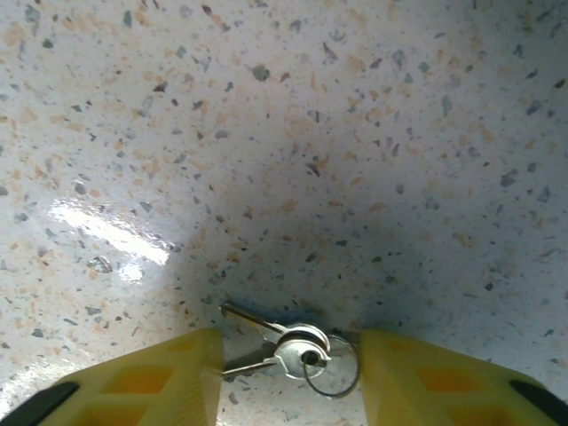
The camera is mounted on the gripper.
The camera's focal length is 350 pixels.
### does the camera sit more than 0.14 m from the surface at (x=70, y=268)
No.

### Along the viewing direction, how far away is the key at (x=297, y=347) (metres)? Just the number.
0.092

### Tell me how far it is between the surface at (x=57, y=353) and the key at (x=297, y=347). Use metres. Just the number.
0.067

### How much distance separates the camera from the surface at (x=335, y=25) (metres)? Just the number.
0.074

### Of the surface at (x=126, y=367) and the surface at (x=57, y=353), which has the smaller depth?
surface at (x=126, y=367)

